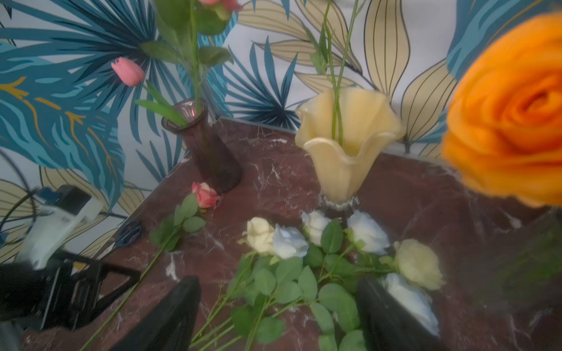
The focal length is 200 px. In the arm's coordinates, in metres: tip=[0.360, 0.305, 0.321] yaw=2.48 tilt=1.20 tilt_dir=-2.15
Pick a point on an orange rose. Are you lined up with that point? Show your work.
Orange rose: at (502, 139)
Going straight down, the gripper lands at: (312, 339)
Error right in the image ≈ 0.101 m
Error up in the image ≈ 0.039 m
Image right, in the arm's axes = (cos(yaw), sin(yaw)) = (cos(2.48), sin(2.48)) = (-0.789, 0.614)
Image up, in the arm's axes = (-sin(yaw), cos(yaw)) = (-0.614, -0.789)
Move = error right × image right + error up × image up = 0.101 × (-0.789, 0.614) + 0.039 × (-0.614, -0.789) = (-0.104, 0.031) m
New position = tip + move = (0.360, 0.305) + (-0.104, 0.031) = (0.256, 0.336) m
Distance to move = √((-0.104)² + 0.031²) = 0.109 m
Lined up (within 0.02 m)? 0.109 ≥ 0.02, so no
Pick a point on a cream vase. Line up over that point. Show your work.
Cream vase: at (371, 123)
Going straight down, the gripper lands at: (312, 339)
Error right in the image ≈ 0.130 m
Error up in the image ≈ 0.237 m
Image right, in the arm's axes = (cos(yaw), sin(yaw)) = (cos(2.48), sin(2.48)) = (-0.789, 0.614)
Image up, in the arm's axes = (-sin(yaw), cos(yaw)) = (-0.614, -0.789)
Move = error right × image right + error up × image up = 0.130 × (-0.789, 0.614) + 0.237 × (-0.614, -0.789) = (-0.248, -0.107) m
New position = tip + move = (0.360, 0.305) + (-0.248, -0.107) = (0.112, 0.198) m
Distance to move = √((-0.248)² + (-0.107)²) = 0.270 m
Already lined up (within 0.02 m)? 0.270 ≥ 0.02, so no
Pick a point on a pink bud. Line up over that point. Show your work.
Pink bud: at (127, 70)
Going straight down, the gripper lands at: (312, 339)
Error right in the image ≈ -0.263 m
Error up in the image ≈ 0.321 m
Image right, in the arm's axes = (cos(yaw), sin(yaw)) = (cos(2.48), sin(2.48)) = (-0.789, 0.614)
Image up, in the arm's axes = (-sin(yaw), cos(yaw)) = (-0.614, -0.789)
Move = error right × image right + error up × image up = -0.263 × (-0.789, 0.614) + 0.321 × (-0.614, -0.789) = (0.010, -0.415) m
New position = tip + move = (0.360, 0.305) + (0.010, -0.415) = (0.370, -0.110) m
Distance to move = √(0.010² + (-0.415)²) = 0.415 m
Already lined up (within 0.02 m)? 0.415 ≥ 0.02, so no
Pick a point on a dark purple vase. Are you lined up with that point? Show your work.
Dark purple vase: at (219, 167)
Going straight down, the gripper lands at: (312, 339)
Error right in the image ≈ -0.189 m
Error up in the image ≈ 0.308 m
Image right, in the arm's axes = (cos(yaw), sin(yaw)) = (cos(2.48), sin(2.48)) = (-0.789, 0.614)
Image up, in the arm's axes = (-sin(yaw), cos(yaw)) = (-0.614, -0.789)
Move = error right × image right + error up × image up = -0.189 × (-0.789, 0.614) + 0.308 × (-0.614, -0.789) = (-0.040, -0.359) m
New position = tip + move = (0.360, 0.305) + (-0.040, -0.359) = (0.320, -0.054) m
Distance to move = √((-0.040)² + (-0.359)²) = 0.361 m
Lined up (within 0.02 m)? 0.361 ≥ 0.02, so no
